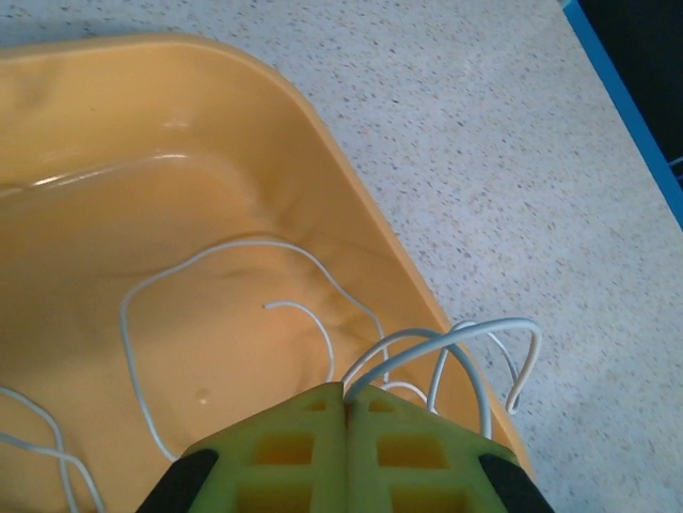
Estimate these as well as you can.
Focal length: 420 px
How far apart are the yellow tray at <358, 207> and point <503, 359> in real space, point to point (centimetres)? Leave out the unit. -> 15.4
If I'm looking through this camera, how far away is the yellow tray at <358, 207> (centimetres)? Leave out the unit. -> 16.9
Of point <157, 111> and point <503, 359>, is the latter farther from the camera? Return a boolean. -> true
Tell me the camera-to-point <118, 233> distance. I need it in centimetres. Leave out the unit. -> 17.8
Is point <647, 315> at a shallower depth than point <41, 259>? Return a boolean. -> false
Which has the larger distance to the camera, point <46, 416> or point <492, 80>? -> point <492, 80>
